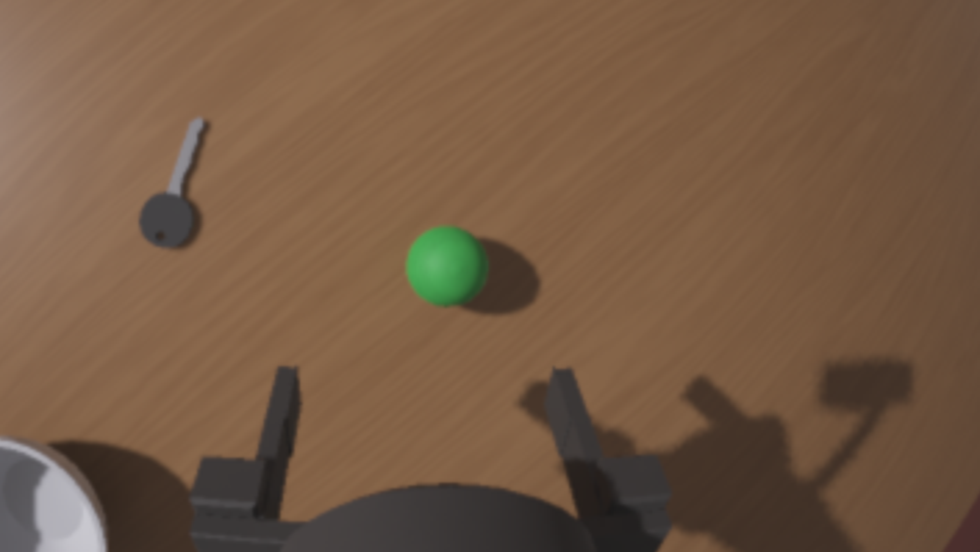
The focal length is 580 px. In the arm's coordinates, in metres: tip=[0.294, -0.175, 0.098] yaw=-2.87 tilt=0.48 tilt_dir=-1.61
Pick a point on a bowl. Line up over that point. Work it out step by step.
Bowl: pixel (26, 520)
Going straight down, the gripper lands at: (381, 331)
Error right in the image ≈ -0.178 m
Error up in the image ≈ -0.095 m
Image right, in the arm's axes = (cos(yaw), sin(yaw)) = (cos(-2.87), sin(-2.87)) = (-0.963, -0.268)
Image up, in the arm's axes = (-sin(yaw), cos(yaw)) = (0.268, -0.963)
Move = error right × image right + error up × image up = -0.178 × (-0.963, -0.268) + (-0.095) × (0.268, -0.963) = (0.146, 0.139) m
Goal = tip + move = (0.294, -0.175) + (0.146, 0.139) = (0.440, -0.036) m
Distance to move = √(0.146² + 0.139²) = 0.202 m
Lined up before moving (within 0.02 m)? 0.202 ≥ 0.02, so no
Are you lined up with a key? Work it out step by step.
Key: pixel (170, 203)
Going straight down, the gripper lands at: (381, 331)
Error right in the image ≈ -0.090 m
Error up in the image ≈ 0.055 m
Image right, in the arm's axes = (cos(yaw), sin(yaw)) = (cos(-2.87), sin(-2.87)) = (-0.963, -0.268)
Image up, in the arm's axes = (-sin(yaw), cos(yaw)) = (0.268, -0.963)
Move = error right × image right + error up × image up = -0.090 × (-0.963, -0.268) + 0.055 × (0.268, -0.963) = (0.101, -0.029) m
Goal = tip + move = (0.294, -0.175) + (0.101, -0.029) = (0.395, -0.204) m
Distance to move = √(0.101² + (-0.029)²) = 0.105 m
Lined up (within 0.02 m)? 0.105 ≥ 0.02, so no
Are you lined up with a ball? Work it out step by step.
Ball: pixel (448, 267)
Going straight down, the gripper lands at: (381, 331)
Error right in the image ≈ 0.021 m
Error up in the image ≈ 0.030 m
Image right, in the arm's axes = (cos(yaw), sin(yaw)) = (cos(-2.87), sin(-2.87)) = (-0.963, -0.268)
Image up, in the arm's axes = (-sin(yaw), cos(yaw)) = (0.268, -0.963)
Move = error right × image right + error up × image up = 0.021 × (-0.963, -0.268) + 0.030 × (0.268, -0.963) = (-0.012, -0.035) m
Goal = tip + move = (0.294, -0.175) + (-0.012, -0.035) = (0.282, -0.210) m
Distance to move = √((-0.012)² + (-0.035)²) = 0.037 m
Lined up (within 0.02 m)? 0.037 ≥ 0.02, so no
